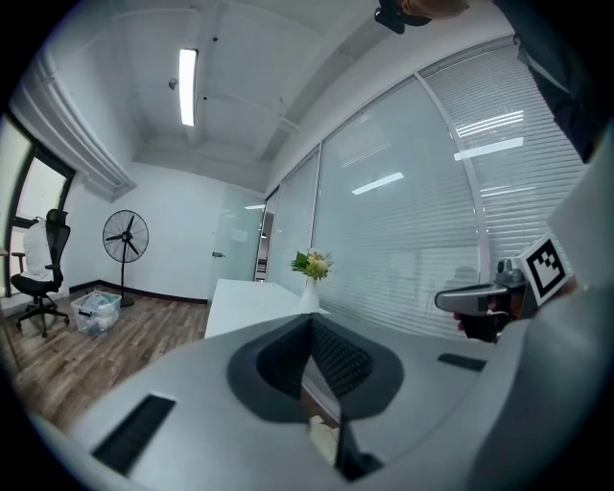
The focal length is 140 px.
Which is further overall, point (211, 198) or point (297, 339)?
point (211, 198)

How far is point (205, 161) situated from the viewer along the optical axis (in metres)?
2.245

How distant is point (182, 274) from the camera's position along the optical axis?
1.994 meters

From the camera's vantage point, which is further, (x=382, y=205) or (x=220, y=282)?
(x=220, y=282)

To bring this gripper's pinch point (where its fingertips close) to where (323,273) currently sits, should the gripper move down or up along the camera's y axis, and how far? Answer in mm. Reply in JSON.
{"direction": "down", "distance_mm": 82}

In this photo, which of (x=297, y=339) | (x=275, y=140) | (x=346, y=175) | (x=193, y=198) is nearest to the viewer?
(x=297, y=339)

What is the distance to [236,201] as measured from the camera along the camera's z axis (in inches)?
101.63

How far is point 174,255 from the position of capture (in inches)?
75.64

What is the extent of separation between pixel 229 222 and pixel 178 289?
1504 millimetres

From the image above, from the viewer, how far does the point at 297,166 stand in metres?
1.828

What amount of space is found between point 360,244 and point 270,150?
306.5 centimetres

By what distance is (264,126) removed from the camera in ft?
6.812

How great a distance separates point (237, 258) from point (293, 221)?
5.107ft

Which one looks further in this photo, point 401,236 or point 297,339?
point 401,236

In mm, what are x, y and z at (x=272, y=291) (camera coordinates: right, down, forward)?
(-289, 362, 1114)

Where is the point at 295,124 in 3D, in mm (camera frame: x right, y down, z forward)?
(-233, -2191, 2135)

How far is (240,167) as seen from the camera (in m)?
2.654

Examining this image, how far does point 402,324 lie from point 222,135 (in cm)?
374.0

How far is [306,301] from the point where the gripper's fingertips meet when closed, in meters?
0.645

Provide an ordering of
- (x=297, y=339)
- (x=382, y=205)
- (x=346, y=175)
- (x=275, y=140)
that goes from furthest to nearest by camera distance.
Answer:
(x=275, y=140), (x=346, y=175), (x=382, y=205), (x=297, y=339)

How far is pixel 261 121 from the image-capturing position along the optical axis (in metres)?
2.002

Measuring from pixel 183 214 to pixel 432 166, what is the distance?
3.165m

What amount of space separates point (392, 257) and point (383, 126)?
2.996 feet

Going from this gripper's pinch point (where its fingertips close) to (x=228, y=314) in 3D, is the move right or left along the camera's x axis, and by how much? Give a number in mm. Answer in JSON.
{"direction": "left", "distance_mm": 346}

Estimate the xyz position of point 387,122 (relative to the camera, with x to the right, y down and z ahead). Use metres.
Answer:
(0.543, -0.864, 0.749)

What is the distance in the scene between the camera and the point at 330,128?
1304 millimetres

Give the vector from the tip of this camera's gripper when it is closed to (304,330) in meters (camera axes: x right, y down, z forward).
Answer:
(-0.011, 0.008, -0.014)
